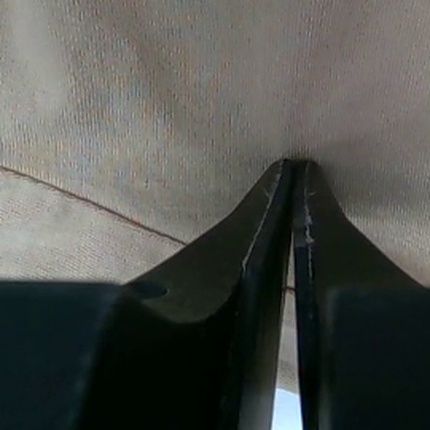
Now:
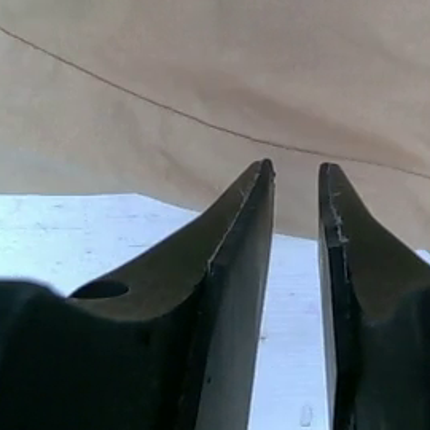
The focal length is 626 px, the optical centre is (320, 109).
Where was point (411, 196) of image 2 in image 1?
out of view
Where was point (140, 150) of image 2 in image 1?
hidden
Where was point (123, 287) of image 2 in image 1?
on the gripper
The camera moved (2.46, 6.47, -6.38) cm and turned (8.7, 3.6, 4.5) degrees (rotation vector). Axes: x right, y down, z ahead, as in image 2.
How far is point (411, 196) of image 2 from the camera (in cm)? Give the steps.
Same point in image 1: out of view, so can't triangulate
Estimated depth ≈ 23.6 cm
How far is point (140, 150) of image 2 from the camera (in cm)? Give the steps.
Same point in image 1: hidden, so can't triangulate
Estimated depth ≈ 22.9 cm
